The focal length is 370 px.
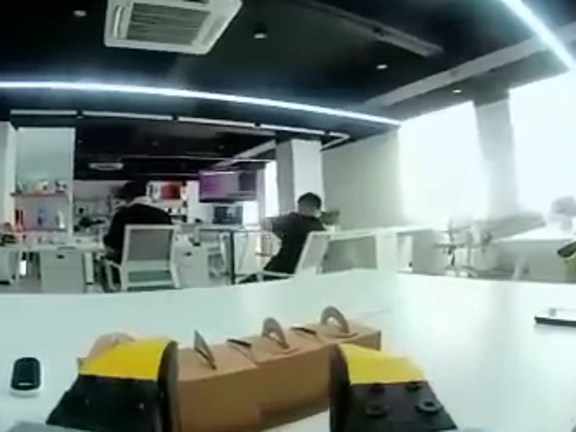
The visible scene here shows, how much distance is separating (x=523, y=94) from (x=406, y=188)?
218.5 centimetres

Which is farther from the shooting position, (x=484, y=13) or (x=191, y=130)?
(x=191, y=130)

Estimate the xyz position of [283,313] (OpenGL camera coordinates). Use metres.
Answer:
(-0.007, -0.250, -0.922)

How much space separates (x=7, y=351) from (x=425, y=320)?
0.855 meters

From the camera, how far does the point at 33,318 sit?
0.722 metres

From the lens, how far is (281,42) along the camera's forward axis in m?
3.290

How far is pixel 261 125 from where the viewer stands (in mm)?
4972

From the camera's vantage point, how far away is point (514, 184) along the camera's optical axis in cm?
397.8

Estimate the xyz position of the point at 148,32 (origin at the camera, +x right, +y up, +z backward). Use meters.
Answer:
(-1.047, 1.398, -2.393)

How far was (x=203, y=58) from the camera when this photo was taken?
343.8cm

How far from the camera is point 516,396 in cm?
36.6

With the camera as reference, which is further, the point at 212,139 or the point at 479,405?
the point at 212,139

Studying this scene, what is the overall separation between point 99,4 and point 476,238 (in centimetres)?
482.1

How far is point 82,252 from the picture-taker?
9.262 feet

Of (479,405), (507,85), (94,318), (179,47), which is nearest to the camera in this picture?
(479,405)

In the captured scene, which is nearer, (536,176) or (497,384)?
(497,384)

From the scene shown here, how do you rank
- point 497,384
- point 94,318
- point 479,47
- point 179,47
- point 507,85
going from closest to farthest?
point 497,384, point 94,318, point 179,47, point 479,47, point 507,85

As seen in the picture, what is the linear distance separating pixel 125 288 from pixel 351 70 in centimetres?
338.5

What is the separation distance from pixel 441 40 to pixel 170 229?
3324 mm

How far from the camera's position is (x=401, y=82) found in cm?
447.0

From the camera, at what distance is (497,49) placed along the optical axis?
3.455 meters

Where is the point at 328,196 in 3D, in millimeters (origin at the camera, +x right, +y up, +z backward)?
(682, 309, -6091)

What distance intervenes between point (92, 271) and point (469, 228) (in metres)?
4.445
